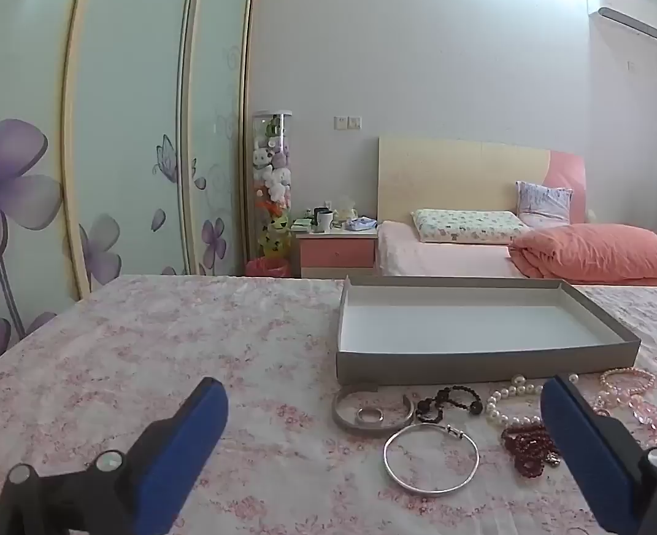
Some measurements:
[request] Tell me how far into the scene the point at <276, 201> sits, measured from the camera. (in m) A rough figure will do.
[reply] 2.3 meters
[request] Tell me how far into the scene the point at <135, 209> sits, measured from the camera. (in m) A rough figure will do.
[reply] 1.3 meters
[request] Tell me how far into the scene the point at <491, 288> sits, measured from the camera. (in m) A rough figure will do.
[reply] 0.5 meters
[request] Tell me how far into the scene the point at <594, 349> sits, measured from the camera. (in m) A rough figure will do.
[reply] 0.3 meters
[request] Tell me how far into the scene the point at <584, 44> sits, measured from the camera. (in m) A rough figure will do.
[reply] 2.0 meters
[request] Tell me how far into the scene the point at <190, 257> sits, measured from the camera. (in m) A rough figure will do.
[reply] 1.7 meters
[request] How far is the point at <276, 201> away from the point at <584, 44>, in m? A rough figure will do.
[reply] 2.5 meters
